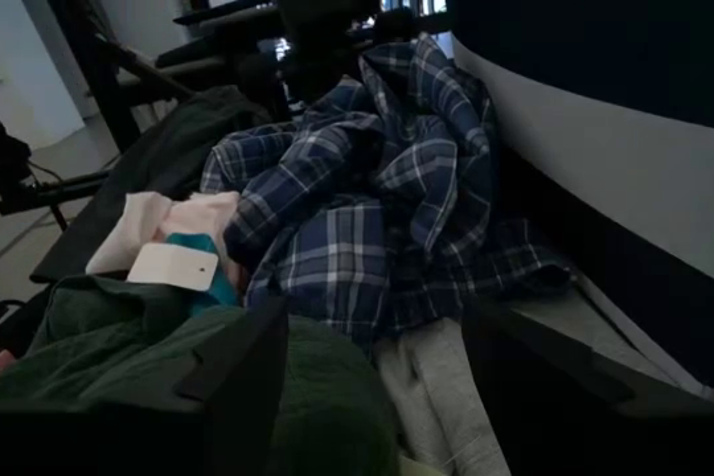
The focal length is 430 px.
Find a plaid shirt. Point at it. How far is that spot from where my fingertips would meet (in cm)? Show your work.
Where the fingertips would meet: at (376, 313), depth ≈ 10.9 cm
Plaid shirt: at (361, 229), depth ≈ 26.8 cm
Forward = object depth - fingertip depth = 26.8 - 10.9 = 15.9 cm
Right of the fingertips ≈ 0.6 cm
Down from the fingertips ≈ -2.5 cm
Total distance = √(forward² + right² + down²) = √(15.9² + 0.6² + (-2.5)²) = 16.1 cm
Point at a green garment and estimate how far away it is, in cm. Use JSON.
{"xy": [117, 329], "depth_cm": 21.9}
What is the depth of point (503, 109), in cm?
29.8
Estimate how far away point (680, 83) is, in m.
0.158
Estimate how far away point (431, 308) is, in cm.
28.5
